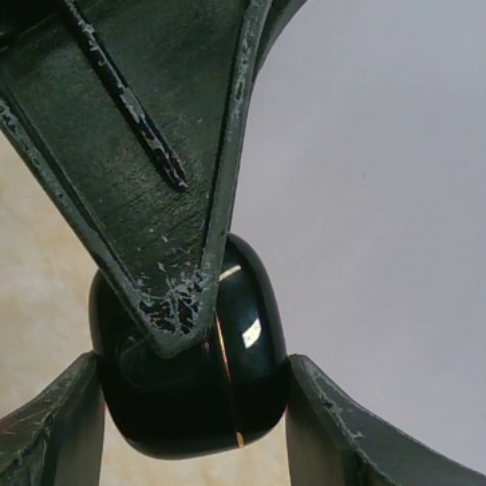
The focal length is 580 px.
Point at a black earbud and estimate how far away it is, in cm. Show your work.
Location: (196, 403)
Opposite edges: (100, 375), (282, 329)
Span in pixels = √((282 - 100)² + (375 - 329)²) = 188 px
True span ≈ 4.3 cm
Depth = focal length × true span / span in pixels = 580 × 4.3 / 188 = 13.3 cm
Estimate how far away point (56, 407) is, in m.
0.10
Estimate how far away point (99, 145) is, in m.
0.12
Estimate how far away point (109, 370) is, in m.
0.13
